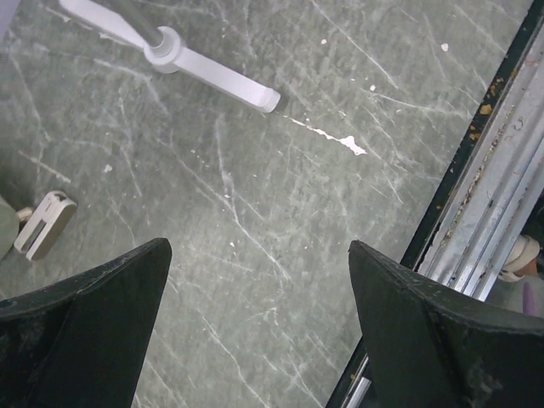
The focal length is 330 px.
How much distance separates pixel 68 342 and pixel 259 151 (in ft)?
1.32

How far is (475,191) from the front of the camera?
42.6 cm

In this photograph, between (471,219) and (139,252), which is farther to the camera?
(471,219)

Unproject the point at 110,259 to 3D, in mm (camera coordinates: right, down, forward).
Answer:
(-239, 79, 492)

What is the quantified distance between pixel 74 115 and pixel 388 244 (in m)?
0.50

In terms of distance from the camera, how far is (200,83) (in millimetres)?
484

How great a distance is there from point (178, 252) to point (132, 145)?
0.17 m

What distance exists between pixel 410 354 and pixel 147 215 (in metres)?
0.45

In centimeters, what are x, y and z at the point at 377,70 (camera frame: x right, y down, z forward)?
(14.5, -18.4, 44.9)

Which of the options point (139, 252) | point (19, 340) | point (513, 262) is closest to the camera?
point (19, 340)

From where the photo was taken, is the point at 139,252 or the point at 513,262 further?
the point at 513,262

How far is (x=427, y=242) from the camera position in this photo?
436 mm

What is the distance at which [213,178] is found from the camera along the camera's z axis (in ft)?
1.56

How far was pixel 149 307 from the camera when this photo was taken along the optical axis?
13.4cm

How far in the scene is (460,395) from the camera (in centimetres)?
7.0

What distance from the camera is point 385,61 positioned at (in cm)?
44.9

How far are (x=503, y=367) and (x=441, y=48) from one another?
48.8cm

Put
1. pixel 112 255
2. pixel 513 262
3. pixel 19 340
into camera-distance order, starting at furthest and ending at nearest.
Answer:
pixel 112 255 → pixel 513 262 → pixel 19 340

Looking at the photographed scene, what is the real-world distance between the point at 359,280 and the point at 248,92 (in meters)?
0.37

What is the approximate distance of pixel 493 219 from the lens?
420mm

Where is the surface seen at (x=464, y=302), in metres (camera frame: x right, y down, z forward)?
(0.048, 0.024, 0.081)

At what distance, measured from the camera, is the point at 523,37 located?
16.89 inches
